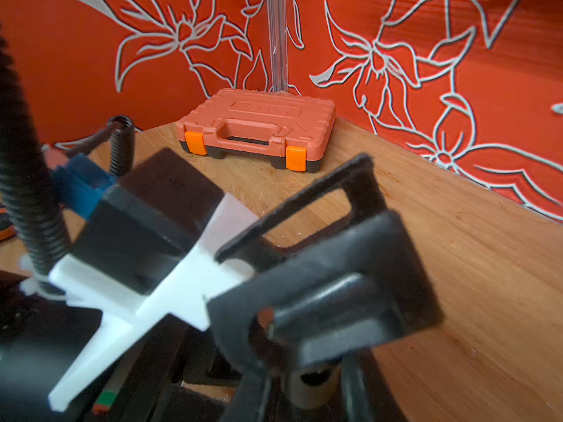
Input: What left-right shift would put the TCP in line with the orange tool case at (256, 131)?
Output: left by 4.2 in
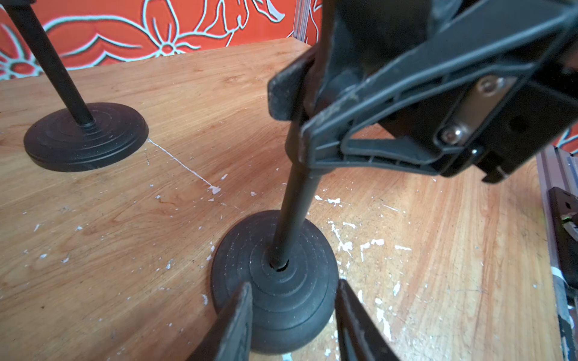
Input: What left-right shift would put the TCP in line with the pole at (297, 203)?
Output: right by 0.1 in
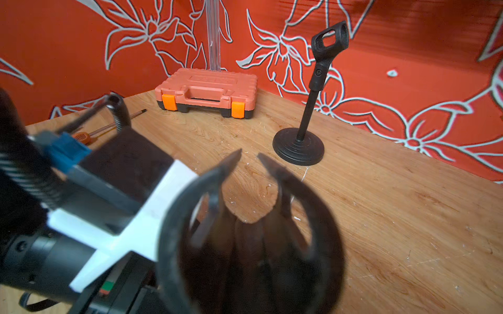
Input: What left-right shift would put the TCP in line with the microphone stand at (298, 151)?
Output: right by 4.3 in
